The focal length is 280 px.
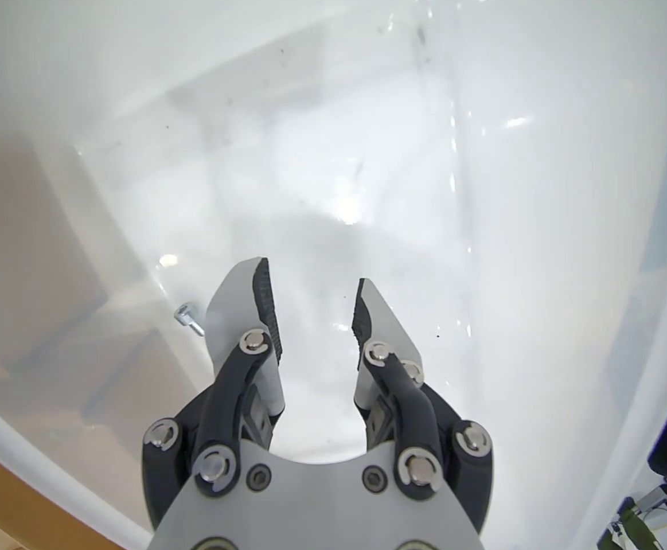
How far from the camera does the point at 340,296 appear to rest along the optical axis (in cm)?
15.9

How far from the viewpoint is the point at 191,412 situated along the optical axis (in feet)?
0.244

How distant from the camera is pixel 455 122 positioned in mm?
124

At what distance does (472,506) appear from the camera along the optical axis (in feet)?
0.192

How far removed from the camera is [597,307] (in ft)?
0.551

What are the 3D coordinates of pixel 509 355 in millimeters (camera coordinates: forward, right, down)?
(182, 116, 53)

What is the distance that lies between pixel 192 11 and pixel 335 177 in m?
0.088

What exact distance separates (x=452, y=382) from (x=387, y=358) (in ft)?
0.425

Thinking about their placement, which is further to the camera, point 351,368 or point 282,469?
point 351,368

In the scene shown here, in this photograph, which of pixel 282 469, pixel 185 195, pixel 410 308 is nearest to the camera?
pixel 282 469

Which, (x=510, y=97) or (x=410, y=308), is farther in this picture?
(x=410, y=308)

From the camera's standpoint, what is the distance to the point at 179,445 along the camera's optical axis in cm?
6.5

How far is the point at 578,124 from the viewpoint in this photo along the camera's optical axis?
12.5cm

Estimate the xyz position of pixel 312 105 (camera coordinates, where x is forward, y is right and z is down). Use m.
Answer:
(0.120, -0.009, -0.073)

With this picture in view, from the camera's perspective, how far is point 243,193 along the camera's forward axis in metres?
0.134

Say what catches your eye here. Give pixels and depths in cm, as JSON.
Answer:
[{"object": "small silver bolt", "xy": [186, 318], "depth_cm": 16.1}]

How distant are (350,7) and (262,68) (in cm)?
4.1

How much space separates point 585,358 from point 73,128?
33.0 centimetres
